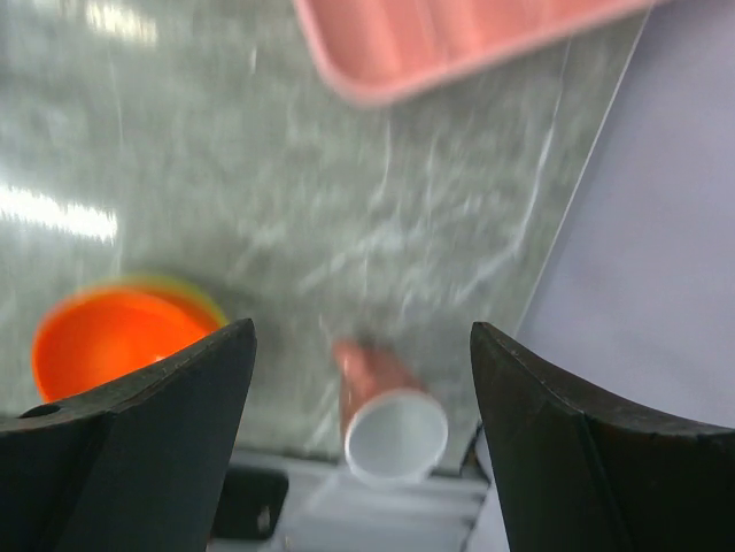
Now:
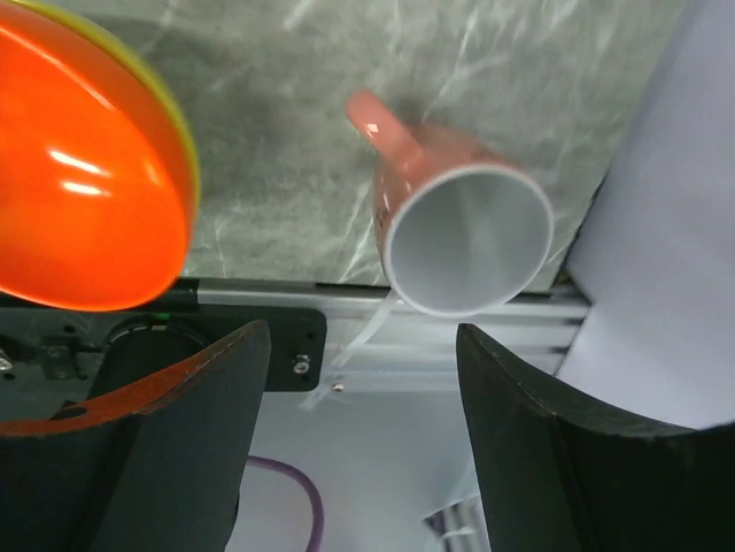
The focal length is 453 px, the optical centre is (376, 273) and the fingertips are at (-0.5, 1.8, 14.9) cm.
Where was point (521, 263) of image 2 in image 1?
[430, 449]
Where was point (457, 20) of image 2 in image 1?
[401, 291]
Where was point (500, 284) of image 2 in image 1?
[417, 460]
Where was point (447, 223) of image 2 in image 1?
[387, 425]
